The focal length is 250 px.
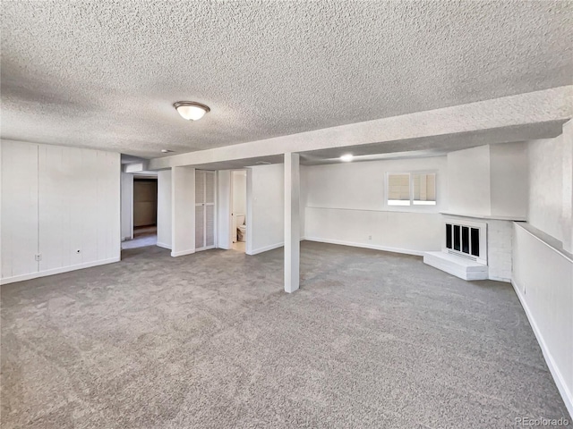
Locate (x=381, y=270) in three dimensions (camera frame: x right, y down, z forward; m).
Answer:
(1.86, 1.09, 4.80)

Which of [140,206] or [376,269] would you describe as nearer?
[376,269]

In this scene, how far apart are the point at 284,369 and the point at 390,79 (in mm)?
2514

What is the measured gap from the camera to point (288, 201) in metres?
3.82

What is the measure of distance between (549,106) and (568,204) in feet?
2.70

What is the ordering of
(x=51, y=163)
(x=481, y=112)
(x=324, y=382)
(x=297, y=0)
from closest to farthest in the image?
(x=297, y=0) → (x=324, y=382) → (x=481, y=112) → (x=51, y=163)

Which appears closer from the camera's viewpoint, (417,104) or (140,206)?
(417,104)

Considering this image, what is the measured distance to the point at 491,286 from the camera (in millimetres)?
3922

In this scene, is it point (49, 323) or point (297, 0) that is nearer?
point (297, 0)

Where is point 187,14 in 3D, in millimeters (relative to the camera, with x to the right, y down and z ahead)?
(-504, -1019, 1254)

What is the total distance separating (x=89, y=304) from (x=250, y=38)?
378 cm

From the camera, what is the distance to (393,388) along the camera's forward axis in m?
1.87

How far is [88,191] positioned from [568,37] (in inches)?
264

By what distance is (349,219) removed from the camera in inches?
282

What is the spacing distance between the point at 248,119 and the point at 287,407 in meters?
2.80

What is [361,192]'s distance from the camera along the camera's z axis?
6910 millimetres

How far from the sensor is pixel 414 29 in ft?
4.45

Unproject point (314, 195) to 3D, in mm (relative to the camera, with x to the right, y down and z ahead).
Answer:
(892, -609, 7785)

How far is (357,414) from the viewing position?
1650mm

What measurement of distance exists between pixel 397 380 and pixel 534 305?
2020mm

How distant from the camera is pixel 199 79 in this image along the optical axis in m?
1.94

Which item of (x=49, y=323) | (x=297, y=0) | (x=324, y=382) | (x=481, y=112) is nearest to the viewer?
(x=297, y=0)

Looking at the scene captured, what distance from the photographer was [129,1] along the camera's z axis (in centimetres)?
117
